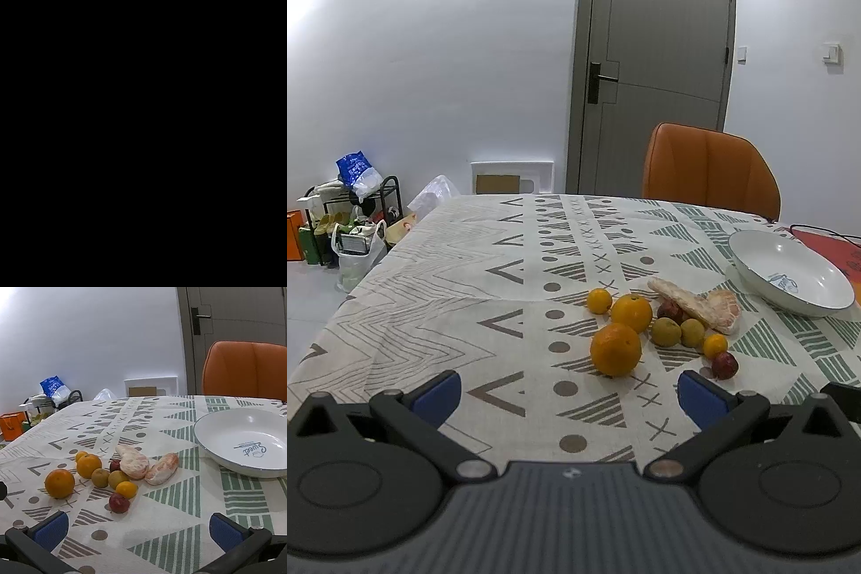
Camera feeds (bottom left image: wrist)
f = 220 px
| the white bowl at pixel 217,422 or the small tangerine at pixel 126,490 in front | the small tangerine |
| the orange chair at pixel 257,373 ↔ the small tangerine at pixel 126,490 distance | 77 cm |
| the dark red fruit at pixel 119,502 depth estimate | 25 cm |
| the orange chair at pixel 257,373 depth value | 73 cm |
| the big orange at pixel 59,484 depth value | 29 cm |
